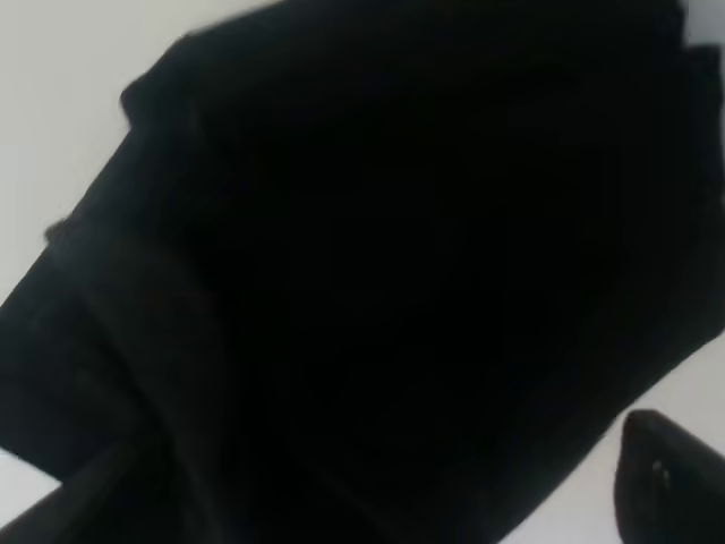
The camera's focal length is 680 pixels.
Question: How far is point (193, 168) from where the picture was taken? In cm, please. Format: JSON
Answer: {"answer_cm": 21.2}

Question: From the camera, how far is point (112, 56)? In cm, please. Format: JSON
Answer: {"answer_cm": 21.2}

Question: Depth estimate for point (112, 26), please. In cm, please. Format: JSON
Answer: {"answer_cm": 21.1}

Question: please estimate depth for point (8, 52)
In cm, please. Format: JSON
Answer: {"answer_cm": 20.7}

